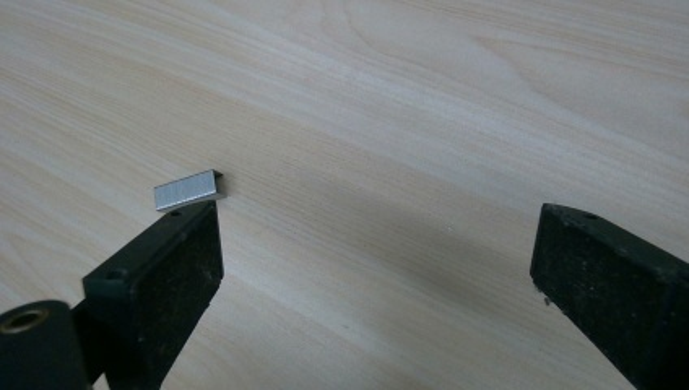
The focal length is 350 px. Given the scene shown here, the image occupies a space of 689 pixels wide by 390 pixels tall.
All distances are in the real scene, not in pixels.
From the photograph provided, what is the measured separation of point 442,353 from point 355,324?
0.038 metres

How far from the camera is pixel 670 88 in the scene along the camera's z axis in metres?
0.143

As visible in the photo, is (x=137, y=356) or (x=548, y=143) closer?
(x=137, y=356)

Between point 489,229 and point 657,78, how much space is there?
0.304ft

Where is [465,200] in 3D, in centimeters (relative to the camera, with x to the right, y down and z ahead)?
(5.3, 0.3, 15.3)

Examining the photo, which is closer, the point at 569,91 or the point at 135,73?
the point at 569,91

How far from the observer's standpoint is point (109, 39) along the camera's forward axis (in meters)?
0.218

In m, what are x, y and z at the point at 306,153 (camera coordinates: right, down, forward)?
(-0.018, -0.020, 0.174)

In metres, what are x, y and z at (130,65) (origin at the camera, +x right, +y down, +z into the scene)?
(-0.128, -0.077, 0.210)

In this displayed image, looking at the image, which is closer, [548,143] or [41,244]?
[548,143]

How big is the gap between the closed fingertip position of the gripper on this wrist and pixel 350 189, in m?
0.054

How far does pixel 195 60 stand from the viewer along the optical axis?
20.0cm

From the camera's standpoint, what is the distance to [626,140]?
14.3 cm

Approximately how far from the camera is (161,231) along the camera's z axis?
75mm

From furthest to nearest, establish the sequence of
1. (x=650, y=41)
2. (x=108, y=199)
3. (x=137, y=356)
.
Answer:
(x=108, y=199), (x=650, y=41), (x=137, y=356)

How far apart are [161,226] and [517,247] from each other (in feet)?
0.431

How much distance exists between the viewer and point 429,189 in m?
0.157

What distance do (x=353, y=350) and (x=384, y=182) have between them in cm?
7.5

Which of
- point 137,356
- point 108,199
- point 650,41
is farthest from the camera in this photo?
point 108,199

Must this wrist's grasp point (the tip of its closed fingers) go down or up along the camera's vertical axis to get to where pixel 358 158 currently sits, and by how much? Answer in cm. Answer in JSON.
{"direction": "up", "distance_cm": 2.4}

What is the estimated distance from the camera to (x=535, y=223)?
0.145 meters

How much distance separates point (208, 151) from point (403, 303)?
0.124m

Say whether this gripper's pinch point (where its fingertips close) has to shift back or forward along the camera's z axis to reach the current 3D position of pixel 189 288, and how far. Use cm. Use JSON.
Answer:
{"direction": "back", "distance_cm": 3.5}

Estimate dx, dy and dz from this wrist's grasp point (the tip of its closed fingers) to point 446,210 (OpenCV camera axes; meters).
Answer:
(0.036, 0.000, 0.042)

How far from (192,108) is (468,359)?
0.602ft

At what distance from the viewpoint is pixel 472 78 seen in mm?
162

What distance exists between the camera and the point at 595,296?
7.5 cm
